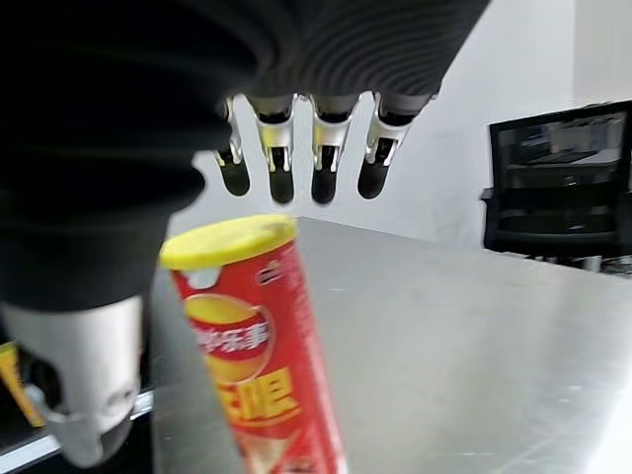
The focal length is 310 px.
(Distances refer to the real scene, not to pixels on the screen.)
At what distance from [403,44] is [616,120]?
1.310 m

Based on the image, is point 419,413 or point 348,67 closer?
point 348,67

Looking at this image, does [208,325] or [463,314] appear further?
[463,314]

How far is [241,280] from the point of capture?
0.128 meters

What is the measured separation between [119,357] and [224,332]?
7.1cm

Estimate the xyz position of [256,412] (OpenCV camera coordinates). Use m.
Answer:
(-0.021, 0.075, 0.146)

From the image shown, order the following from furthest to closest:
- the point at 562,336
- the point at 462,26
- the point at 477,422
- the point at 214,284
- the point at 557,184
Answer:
the point at 557,184, the point at 562,336, the point at 477,422, the point at 214,284, the point at 462,26

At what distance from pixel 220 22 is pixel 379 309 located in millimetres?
392

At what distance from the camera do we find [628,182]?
932 millimetres

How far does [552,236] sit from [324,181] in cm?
116.1

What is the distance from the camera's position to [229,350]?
0.137 metres

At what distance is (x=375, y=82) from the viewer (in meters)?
0.081

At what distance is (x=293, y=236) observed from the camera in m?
0.144

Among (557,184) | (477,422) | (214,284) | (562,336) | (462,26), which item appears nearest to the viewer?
(462,26)

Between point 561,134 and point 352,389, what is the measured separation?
1.185 m

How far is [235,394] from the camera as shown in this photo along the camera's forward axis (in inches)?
5.74

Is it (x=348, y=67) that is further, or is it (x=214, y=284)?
(x=214, y=284)

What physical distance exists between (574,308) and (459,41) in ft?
1.303

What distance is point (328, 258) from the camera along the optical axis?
582mm

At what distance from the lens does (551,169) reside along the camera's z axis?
1028 millimetres

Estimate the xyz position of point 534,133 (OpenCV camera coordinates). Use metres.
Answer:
(0.781, -0.396, 1.044)

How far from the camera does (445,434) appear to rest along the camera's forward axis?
23.9cm

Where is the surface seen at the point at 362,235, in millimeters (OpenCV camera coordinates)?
(130, -35, 655)
